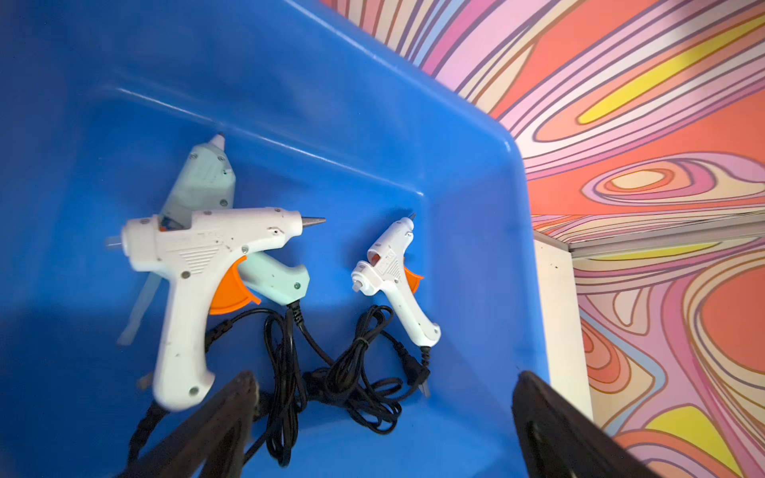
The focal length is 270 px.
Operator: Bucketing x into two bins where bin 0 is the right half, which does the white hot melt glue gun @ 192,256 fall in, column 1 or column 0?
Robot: column 1
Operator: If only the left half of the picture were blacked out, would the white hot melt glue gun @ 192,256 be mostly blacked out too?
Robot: yes
